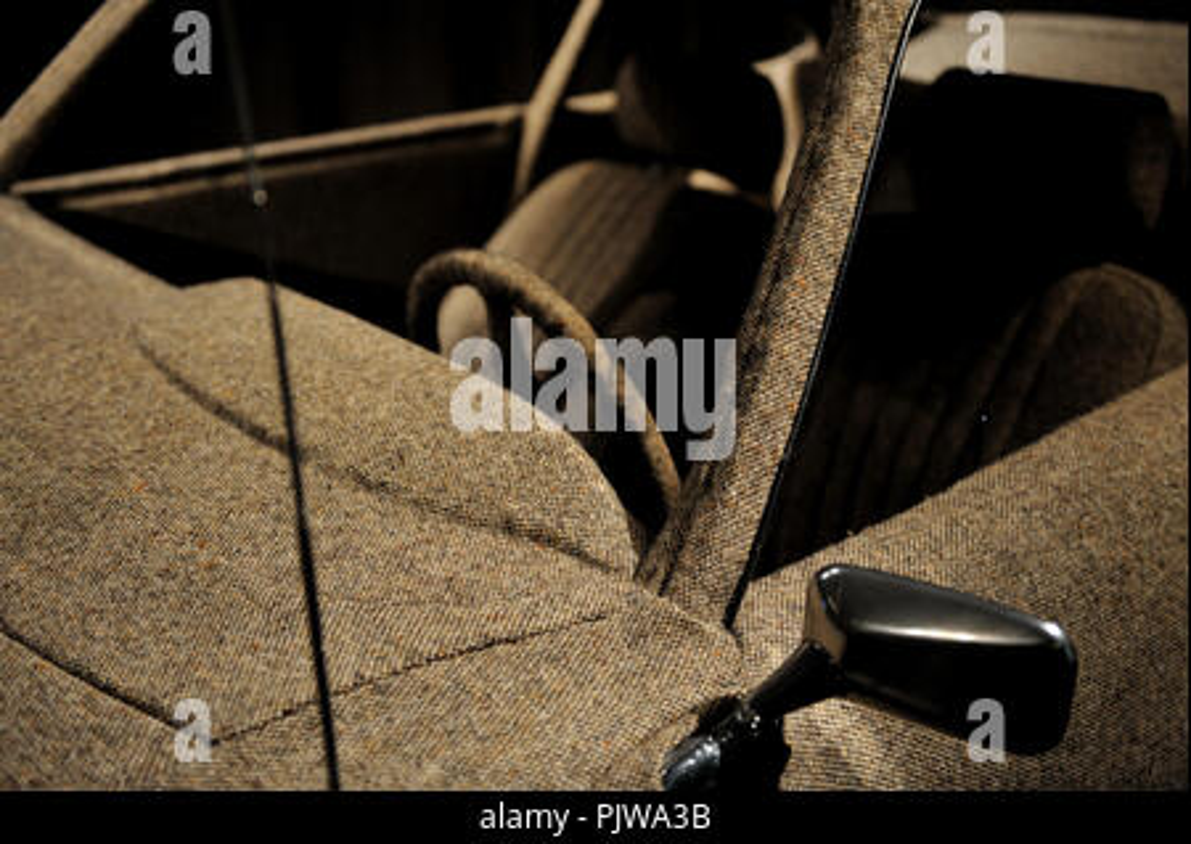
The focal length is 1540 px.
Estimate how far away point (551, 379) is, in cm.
130.0
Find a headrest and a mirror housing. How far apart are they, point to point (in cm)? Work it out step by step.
Headrest: pixel (1044, 160), depth ~ 147.2 cm
Mirror housing: pixel (890, 673), depth ~ 90.9 cm
Offset across the image ~ 47.2 cm
Depth offset = 147.2 - 90.9 = 56.3 cm
Distance = sqrt(offset across the image**2 + depth offset**2) = sqrt(47.2**2 + 56.3**2) = 73.5 cm
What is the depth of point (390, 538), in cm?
106.1
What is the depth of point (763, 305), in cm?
107.6
